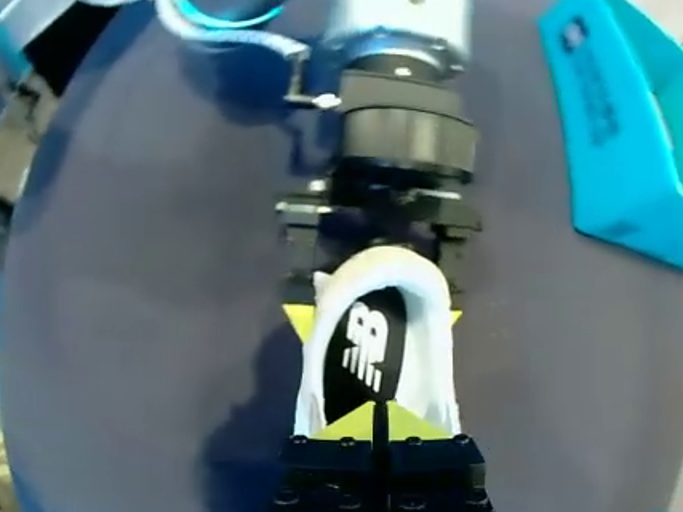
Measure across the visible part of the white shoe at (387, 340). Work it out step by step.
Actual size ≈ 8.2 cm
Opposite edges: (306, 342), (452, 340)
Apparent size = √((452 - 306)² + (342 - 340)²) = 146 px
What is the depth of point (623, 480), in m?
0.298
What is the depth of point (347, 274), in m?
0.169
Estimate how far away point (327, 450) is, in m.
0.082
